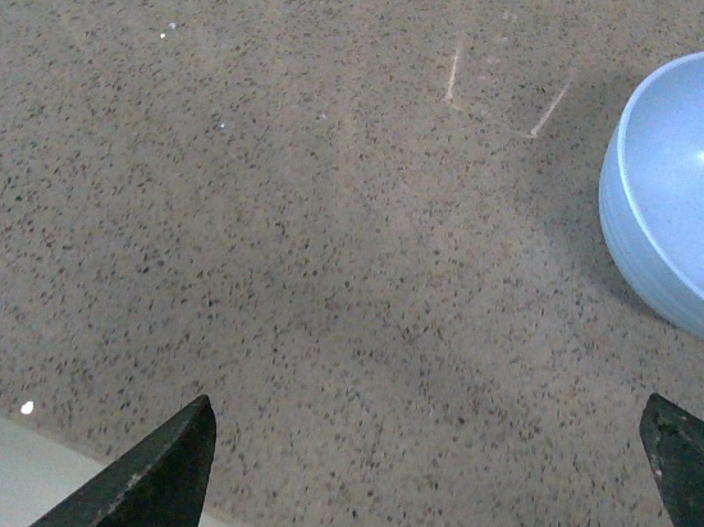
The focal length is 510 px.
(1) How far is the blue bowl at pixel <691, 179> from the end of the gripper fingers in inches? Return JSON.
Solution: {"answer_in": 9.2}
